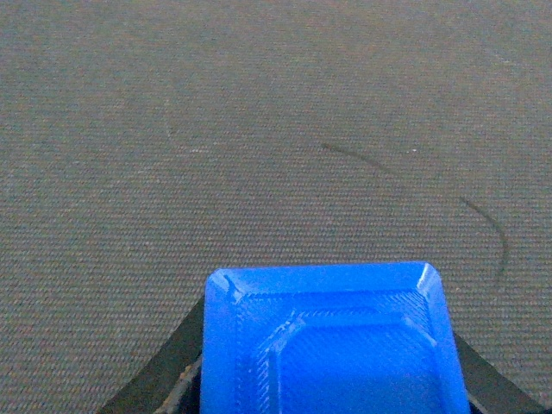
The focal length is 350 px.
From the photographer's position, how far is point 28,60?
19.6cm

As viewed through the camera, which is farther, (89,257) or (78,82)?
(78,82)

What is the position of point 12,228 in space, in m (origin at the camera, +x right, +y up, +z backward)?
(-0.116, -0.005, -0.147)

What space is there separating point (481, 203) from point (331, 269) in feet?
0.409

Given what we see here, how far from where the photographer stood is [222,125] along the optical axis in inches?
7.06

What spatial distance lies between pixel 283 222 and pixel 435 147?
9.0 centimetres

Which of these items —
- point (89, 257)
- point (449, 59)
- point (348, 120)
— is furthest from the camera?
point (449, 59)

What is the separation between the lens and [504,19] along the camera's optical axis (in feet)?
0.785

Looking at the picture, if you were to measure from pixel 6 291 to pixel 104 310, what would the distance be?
0.040 metres

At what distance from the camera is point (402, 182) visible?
0.167m

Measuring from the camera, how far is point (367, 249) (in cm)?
14.9

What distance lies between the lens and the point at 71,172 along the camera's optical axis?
16.1cm

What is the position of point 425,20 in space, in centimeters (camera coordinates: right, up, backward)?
(9.5, 13.3, -23.4)

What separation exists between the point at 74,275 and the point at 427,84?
0.205 metres

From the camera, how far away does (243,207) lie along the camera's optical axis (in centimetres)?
15.7

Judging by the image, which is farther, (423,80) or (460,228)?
(423,80)

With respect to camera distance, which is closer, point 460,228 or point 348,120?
point 460,228

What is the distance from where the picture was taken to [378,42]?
219 mm

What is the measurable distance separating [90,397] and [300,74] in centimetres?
18.2

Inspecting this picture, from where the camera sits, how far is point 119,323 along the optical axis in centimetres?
13.1

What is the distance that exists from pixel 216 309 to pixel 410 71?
0.197 meters

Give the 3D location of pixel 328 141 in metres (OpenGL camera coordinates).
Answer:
(0.022, 0.038, -0.177)

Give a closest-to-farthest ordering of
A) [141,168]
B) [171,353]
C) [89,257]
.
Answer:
[171,353]
[89,257]
[141,168]
